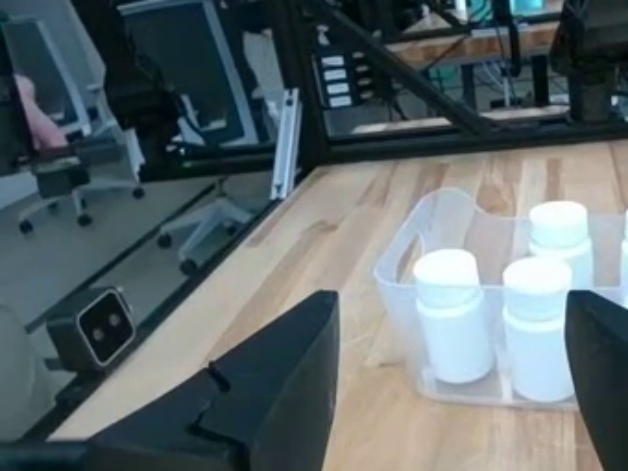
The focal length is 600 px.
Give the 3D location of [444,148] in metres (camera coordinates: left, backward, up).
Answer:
(-0.165, -0.743, 0.110)

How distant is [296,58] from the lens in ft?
2.512

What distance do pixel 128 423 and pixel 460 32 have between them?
1.709 meters

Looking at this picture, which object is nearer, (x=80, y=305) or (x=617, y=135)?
(x=80, y=305)

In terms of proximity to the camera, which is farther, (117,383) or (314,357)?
(117,383)

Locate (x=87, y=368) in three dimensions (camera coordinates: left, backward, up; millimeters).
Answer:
(152, -442, -91)

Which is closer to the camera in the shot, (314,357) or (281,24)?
(314,357)

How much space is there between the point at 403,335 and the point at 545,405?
0.292ft

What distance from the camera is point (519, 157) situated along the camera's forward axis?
2.231ft

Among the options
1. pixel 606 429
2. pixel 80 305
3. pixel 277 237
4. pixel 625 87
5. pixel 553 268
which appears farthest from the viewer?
pixel 625 87

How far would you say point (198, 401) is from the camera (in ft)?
0.231

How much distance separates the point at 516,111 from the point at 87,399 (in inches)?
23.83

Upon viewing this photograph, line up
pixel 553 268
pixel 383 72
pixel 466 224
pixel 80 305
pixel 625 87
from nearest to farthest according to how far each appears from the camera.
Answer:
pixel 553 268, pixel 80 305, pixel 466 224, pixel 625 87, pixel 383 72

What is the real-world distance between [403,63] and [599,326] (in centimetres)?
69.5

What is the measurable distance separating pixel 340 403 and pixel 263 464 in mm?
305

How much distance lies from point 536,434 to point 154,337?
1.004 ft

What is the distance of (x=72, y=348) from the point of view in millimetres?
437

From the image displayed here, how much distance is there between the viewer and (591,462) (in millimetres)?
273

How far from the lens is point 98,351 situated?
0.444 metres

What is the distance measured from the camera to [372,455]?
321 millimetres

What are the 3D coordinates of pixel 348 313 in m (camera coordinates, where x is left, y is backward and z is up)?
(-0.027, -0.456, -0.058)

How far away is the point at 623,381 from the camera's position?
7.8 cm

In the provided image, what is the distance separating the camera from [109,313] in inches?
18.10
